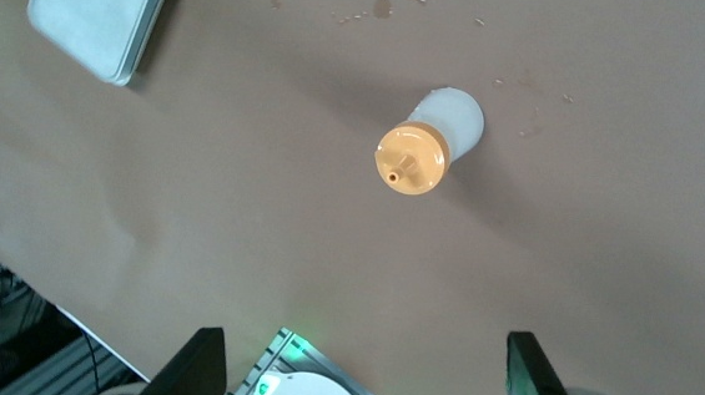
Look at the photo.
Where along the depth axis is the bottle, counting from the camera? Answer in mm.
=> 354 mm.
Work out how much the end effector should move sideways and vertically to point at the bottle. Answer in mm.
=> Right: 22 mm, up: 44 mm.
